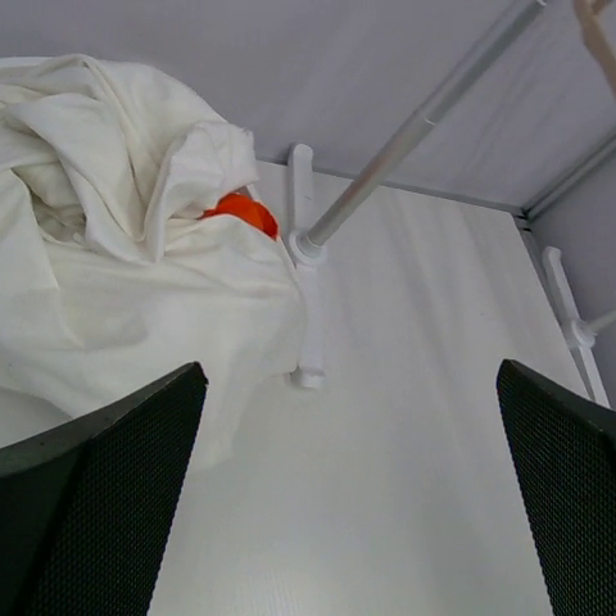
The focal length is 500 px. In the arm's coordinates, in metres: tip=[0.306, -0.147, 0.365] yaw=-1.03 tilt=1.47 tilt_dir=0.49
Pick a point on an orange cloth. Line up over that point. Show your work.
Orange cloth: pixel (235, 204)
Spot straight below the gripper: (158, 540)
Gap right in the image ≈ -0.008 m (as if seen from straight overhead; perspective puts the point's pixel right of the landing spot)
Gap up in the image ≈ 0.259 m
Image right, in the arm's axes = (cos(yaw), sin(yaw)) = (cos(-1.03), sin(-1.03)) = (0.515, -0.857)
Image up, in the arm's axes = (-sin(yaw), cos(yaw)) = (0.857, 0.515)
Move = gap right · image right + gap up · image up = -0.008 · (0.515, -0.857) + 0.259 · (0.857, 0.515) = (0.218, 0.140) m
Target = tip + move = (0.306, -0.147) + (0.218, 0.140) = (0.524, -0.007) m
Distance to move = √(0.218² + 0.140²) = 0.259 m
Lined up before the move (within 0.02 m)? 0.259 ≥ 0.02, so no
